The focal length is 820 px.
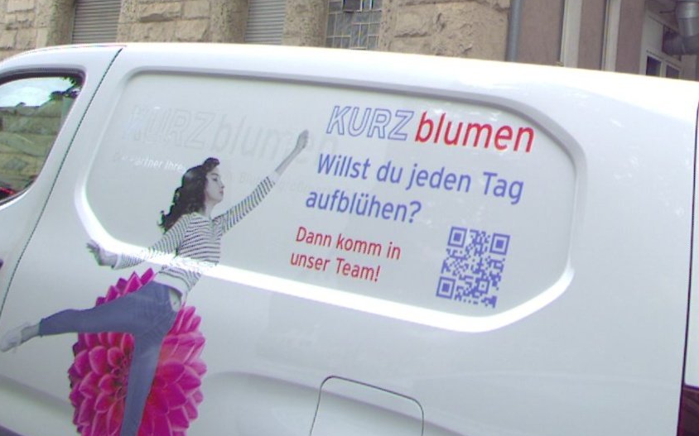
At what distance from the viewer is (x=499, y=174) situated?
1737mm

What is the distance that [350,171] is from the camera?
2023 millimetres

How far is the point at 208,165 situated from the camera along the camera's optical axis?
234 centimetres

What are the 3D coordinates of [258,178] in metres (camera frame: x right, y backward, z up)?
(-0.22, -2.22, 0.10)

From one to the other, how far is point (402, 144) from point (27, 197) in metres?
1.77

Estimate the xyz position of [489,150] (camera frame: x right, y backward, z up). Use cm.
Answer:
(32, -183, 14)

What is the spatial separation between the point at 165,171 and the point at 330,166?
1.97 feet

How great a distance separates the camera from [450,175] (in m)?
1.85

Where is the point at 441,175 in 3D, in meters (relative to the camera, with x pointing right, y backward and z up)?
(0.21, -1.88, 0.09)

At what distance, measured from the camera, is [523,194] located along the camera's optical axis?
175cm

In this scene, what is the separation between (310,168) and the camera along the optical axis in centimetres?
213

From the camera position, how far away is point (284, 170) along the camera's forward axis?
2.20 metres

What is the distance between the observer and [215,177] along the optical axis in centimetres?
231

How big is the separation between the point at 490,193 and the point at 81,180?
143 centimetres

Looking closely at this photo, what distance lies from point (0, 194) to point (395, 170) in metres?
2.07

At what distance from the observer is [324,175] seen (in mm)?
2088

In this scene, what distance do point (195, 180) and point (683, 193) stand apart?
141cm
